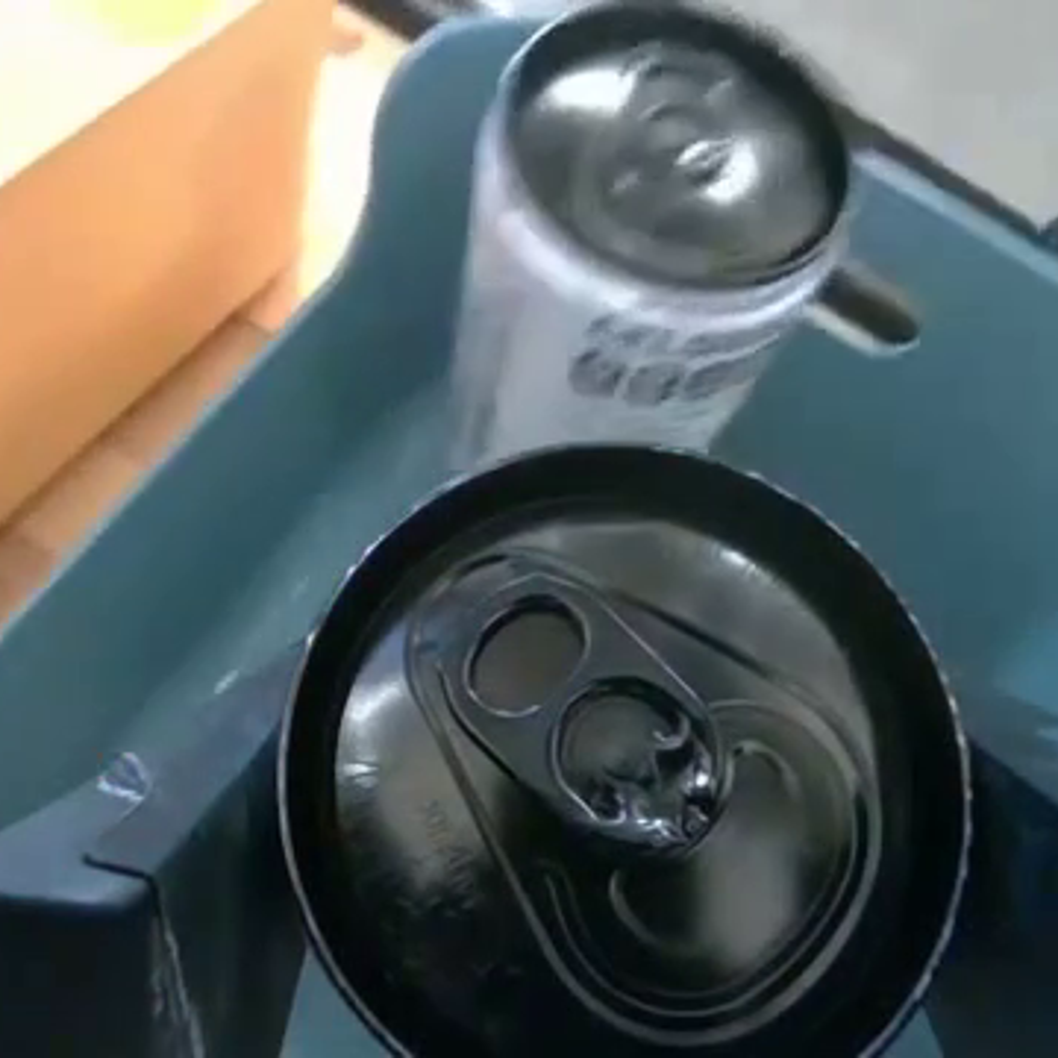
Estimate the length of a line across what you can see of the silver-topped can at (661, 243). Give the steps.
True span ~ 5.1 cm
Edge pixels: (471, 222), (833, 263)
Apparent span = sqrt((833 - 471)**2 + (263 - 222)**2) = 364 px
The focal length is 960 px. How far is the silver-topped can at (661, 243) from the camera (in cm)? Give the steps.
Depth = focal length * true span / apparent span = 960 * 5.1 / 364 = 13.5 cm
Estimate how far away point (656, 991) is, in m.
0.073
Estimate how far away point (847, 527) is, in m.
0.256
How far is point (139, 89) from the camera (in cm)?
17.7
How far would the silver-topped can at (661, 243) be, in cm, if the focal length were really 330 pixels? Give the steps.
Depth = focal length * true span / apparent span = 330 * 5.1 / 364 = 4.6 cm
